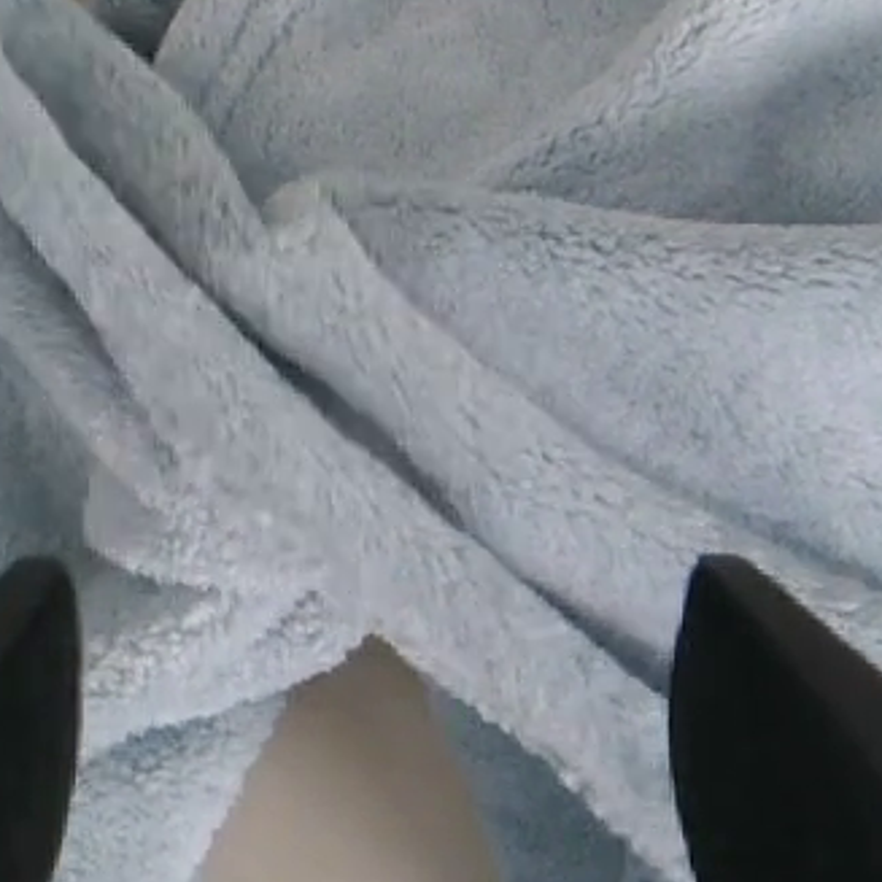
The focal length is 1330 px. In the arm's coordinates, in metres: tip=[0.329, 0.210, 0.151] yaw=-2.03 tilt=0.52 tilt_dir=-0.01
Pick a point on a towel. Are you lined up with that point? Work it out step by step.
Towel: at (508, 217)
Going straight down, the gripper lands at: (490, 572)
Gap right in the image ≈ 0.000 m
Gap up in the image ≈ 0.051 m
Image right, in the arm's axes = (cos(yaw), sin(yaw)) = (cos(-2.03), sin(-2.03)) = (-0.443, -0.896)
Image up, in the arm's axes = (-sin(yaw), cos(yaw)) = (0.896, -0.443)
Move = gap right × image right + gap up × image up = 0.000 × (-0.443, -0.896) + 0.051 × (0.896, -0.443) = (0.046, -0.023) m
Target = tip + move = (0.329, 0.210) + (0.046, -0.023) = (0.375, 0.187) m
Length of the move = √(0.046² + (-0.023)²) = 0.051 m
Lined up (within 0.02 m)? 0.051 ≥ 0.02, so no
